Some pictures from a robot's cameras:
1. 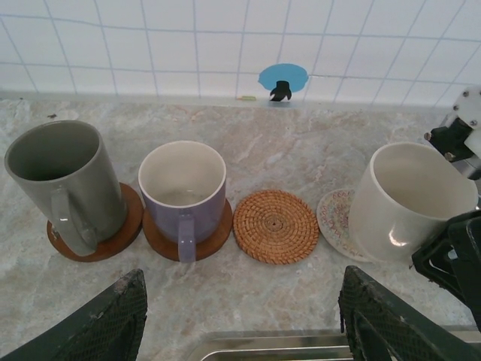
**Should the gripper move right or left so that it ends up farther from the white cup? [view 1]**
Left.

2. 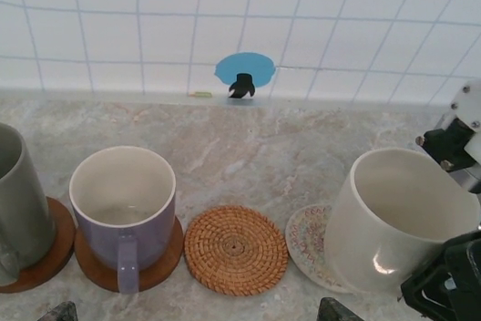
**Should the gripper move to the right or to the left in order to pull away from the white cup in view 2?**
Left.

